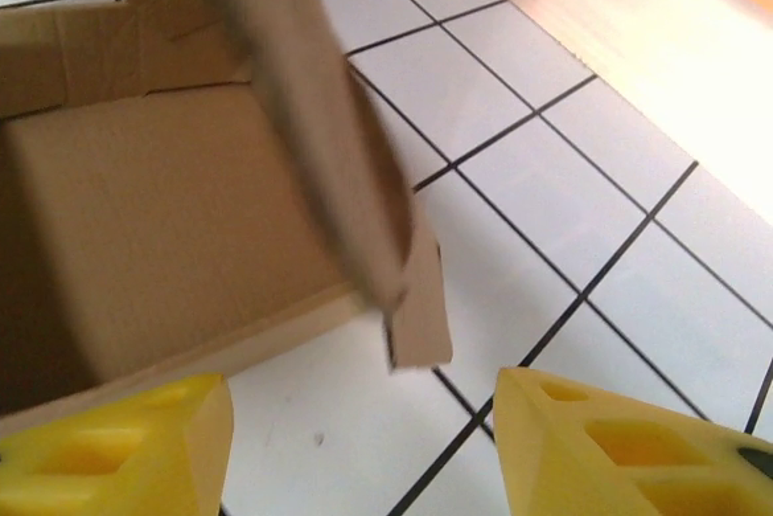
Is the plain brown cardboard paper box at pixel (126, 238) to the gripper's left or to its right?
Relative to the gripper, the plain brown cardboard paper box at pixel (126, 238) is on the left.

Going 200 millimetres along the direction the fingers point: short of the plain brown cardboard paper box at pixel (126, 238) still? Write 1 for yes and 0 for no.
0

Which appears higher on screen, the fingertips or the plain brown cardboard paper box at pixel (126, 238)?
In the picture, the plain brown cardboard paper box at pixel (126, 238) appears higher than the fingertips.

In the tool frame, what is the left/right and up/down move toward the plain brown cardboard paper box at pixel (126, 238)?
The sideways and vertical offset from the gripper's axis to the plain brown cardboard paper box at pixel (126, 238) is 95 millimetres left and 36 millimetres down.

